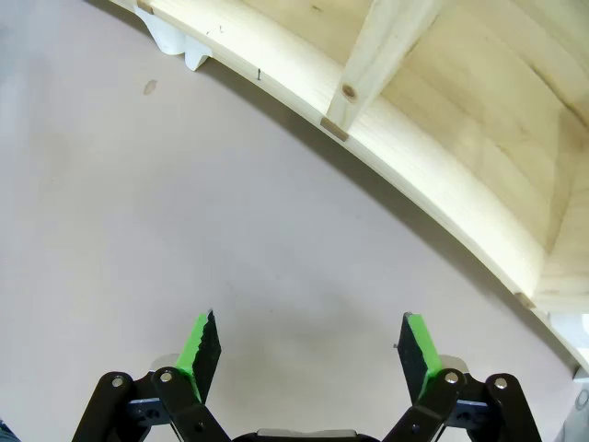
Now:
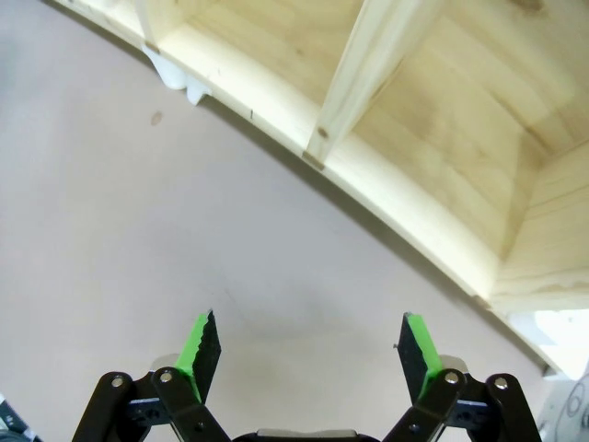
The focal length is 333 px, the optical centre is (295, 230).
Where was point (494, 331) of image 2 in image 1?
[528, 331]
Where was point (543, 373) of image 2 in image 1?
[573, 375]
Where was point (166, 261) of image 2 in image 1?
[157, 251]
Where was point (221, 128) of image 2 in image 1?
[223, 96]
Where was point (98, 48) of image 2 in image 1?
[90, 17]
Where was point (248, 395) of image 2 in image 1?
[253, 407]
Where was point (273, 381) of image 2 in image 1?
[283, 391]
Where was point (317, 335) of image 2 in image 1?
[336, 338]
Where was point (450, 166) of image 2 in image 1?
[491, 141]
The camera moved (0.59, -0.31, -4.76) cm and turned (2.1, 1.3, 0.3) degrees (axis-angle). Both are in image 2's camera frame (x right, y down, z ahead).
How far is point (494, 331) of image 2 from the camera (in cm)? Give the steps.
Same point in image 1: (528, 331)
Lens distortion: too large to triangulate
Estimated depth: about 31.8 cm
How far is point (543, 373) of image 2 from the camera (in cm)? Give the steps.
Same point in image 1: (573, 375)
Lens distortion: too large to triangulate
Estimated depth: about 32.0 cm
